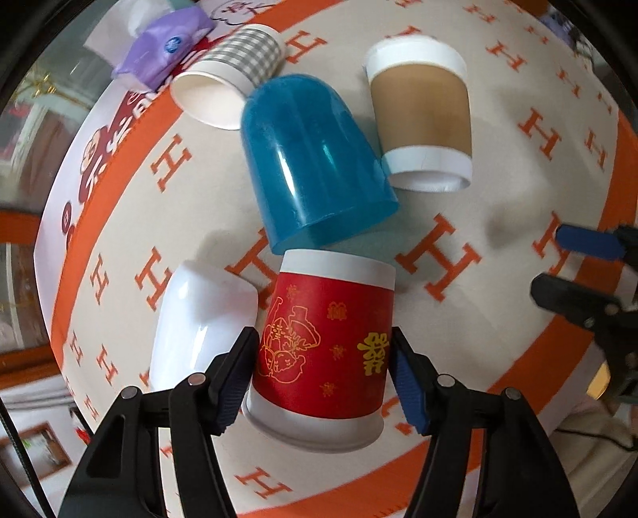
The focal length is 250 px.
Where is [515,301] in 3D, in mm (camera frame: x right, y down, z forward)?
(146, 23, 137)

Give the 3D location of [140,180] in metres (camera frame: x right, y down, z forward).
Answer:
(-0.190, -0.097, 0.199)

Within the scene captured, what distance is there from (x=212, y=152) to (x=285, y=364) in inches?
7.28

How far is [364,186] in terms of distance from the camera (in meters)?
0.104

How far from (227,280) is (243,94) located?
0.125m

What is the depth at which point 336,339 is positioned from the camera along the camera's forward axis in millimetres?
85

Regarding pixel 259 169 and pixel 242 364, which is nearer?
pixel 242 364

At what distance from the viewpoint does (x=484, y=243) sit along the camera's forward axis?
0.143 m

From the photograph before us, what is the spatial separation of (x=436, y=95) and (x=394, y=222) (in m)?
0.087

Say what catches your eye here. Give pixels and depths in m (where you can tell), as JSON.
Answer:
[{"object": "desk", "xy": [459, 191]}, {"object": "red cup", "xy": [325, 347], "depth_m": 0.084}, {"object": "blue cup", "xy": [307, 159], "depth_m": 0.104}]

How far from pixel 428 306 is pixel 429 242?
0.140 feet

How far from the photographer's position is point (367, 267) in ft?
0.298

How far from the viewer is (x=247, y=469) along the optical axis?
0.580 ft

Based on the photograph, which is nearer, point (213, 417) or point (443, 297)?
point (213, 417)

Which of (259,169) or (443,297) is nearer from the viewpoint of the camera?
(259,169)

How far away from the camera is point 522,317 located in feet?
0.444

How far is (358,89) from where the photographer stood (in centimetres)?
15.9

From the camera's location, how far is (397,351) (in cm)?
9.6
